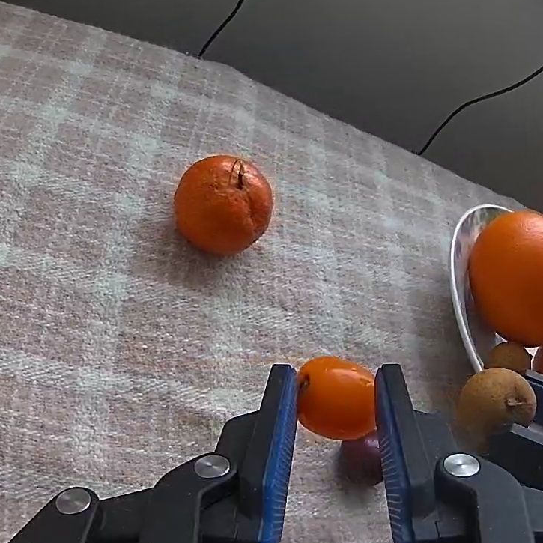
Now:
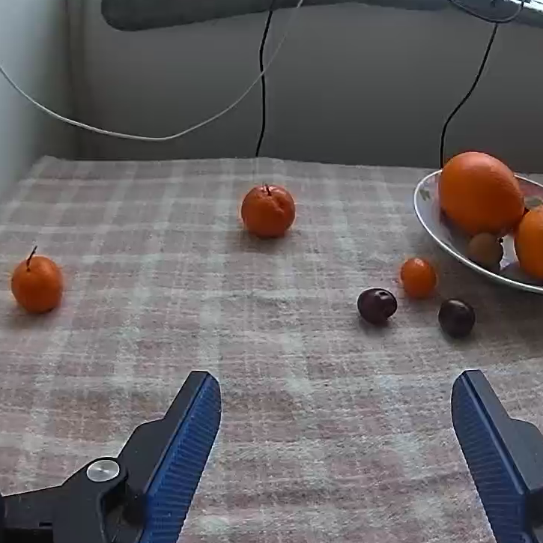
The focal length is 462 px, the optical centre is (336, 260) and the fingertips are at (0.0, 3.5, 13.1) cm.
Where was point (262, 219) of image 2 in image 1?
[214, 227]
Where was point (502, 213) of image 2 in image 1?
out of view
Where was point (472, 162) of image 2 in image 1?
[538, 235]
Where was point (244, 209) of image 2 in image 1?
[185, 189]
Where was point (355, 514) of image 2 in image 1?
out of view
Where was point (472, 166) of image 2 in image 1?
[538, 242]
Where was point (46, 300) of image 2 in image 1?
out of view
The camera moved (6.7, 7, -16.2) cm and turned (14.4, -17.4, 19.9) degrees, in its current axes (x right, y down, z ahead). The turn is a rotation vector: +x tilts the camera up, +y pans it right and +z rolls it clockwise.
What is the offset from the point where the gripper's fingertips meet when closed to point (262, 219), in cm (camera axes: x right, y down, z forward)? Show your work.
Same point in image 1: (214, 227)
Lens distortion: small
With the camera's turn undone = (214, 227) rotated by (-14.4, 17.4, -19.9) degrees = (370, 361)
Disparity in y = 361 - 219 = 142 px
Pixels from centre = 361 - 260 = 101 px
Depth = (focal length * move down - pixels from centre * move ahead) / disparity = (462 * 7 - 101 * (-16.2)) / 142 = (3234 - (-1636.2)) / 142 = 4870.2 / 142 = 34.3 cm
Right of the camera = (x - centre x) * depth / focal length = (262 - 336) * 34.3 / 462 = -5.5 cm
Down from the camera = (y - centre y) * depth / focal length = (219 - 260) * 34.3 / 462 = -3.0 cm
Offset = (right, down, depth) - fingertips = (-5.5, -3.0, 34.3) - (0.0, 3.5, 13.1) = (-5.5, -6.5, 21.2) cm
If I closed now, would that point be between the fingertips? no
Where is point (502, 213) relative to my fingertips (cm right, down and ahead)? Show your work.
Same point in image 1: out of view, so can't triangulate
Depth ≈ 33.4 cm
Right of the camera ≈ 12.6 cm
Down from the camera ≈ -3.6 cm
Offset = (right, down, depth) - fingertips = (12.6, -3.6, 33.4) - (0.0, 3.5, 13.1) = (12.6, -7.1, 20.3) cm
If I closed now, would that point be between the fingertips? no
